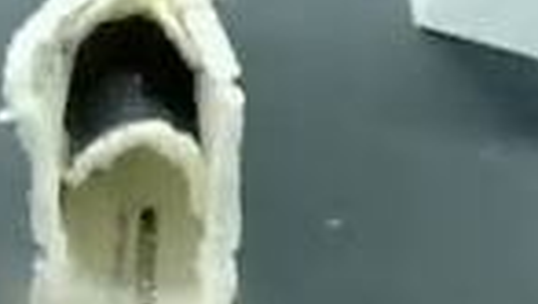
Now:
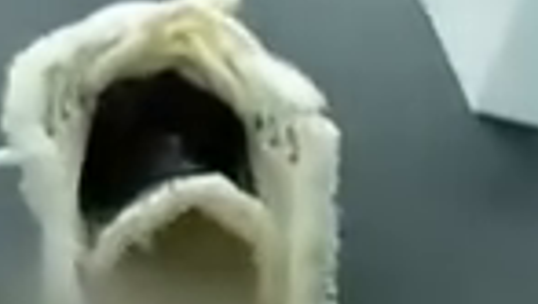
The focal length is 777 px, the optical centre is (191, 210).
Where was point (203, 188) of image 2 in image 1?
[149, 130]
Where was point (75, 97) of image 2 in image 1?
[59, 50]
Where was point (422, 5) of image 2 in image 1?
out of view
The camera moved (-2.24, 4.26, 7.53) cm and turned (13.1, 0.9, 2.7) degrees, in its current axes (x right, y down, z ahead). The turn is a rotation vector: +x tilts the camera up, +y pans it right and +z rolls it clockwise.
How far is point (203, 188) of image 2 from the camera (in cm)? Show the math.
In image 1: (149, 130)
Lens distortion: small
With the camera's turn undone = (149, 130) rotated by (-13.1, -0.9, -2.7) degrees = (137, 311)
Disparity in y = 311 − 188 = 123 px
Pixels from centre = 311 − 210 = 101 px
Depth = (focal length × move down − pixels from centre × move ahead) ÷ disparity = (777 × 4.26 − 101 × 7.53) ÷ 123 = (3310.02 − 760.53) ÷ 123 = 2549.49 ÷ 123 = 20.7 cm
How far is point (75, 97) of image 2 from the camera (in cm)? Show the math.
In image 1: (59, 50)
Lens distortion: small
With the camera's turn undone = (59, 50) rotated by (-13.1, -0.9, -2.7) degrees = (46, 236)
Disparity in y = 236 − 97 = 139 px
Pixels from centre = 236 − 210 = 26 px
Depth = (focal length × move down − pixels from centre × move ahead) ÷ disparity = (777 × 4.26 − 26 × 7.53) ÷ 139 = (3310.02 − 195.78) ÷ 139 = 3114.24 ÷ 139 = 22.4 cm
